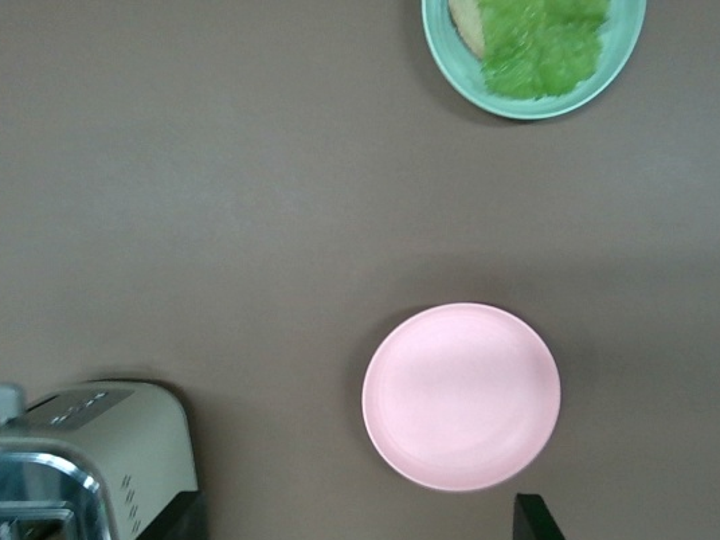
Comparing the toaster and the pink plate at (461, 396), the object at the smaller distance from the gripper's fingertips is the toaster.
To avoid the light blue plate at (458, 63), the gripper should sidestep left.
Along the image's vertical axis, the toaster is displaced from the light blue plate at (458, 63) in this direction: down.
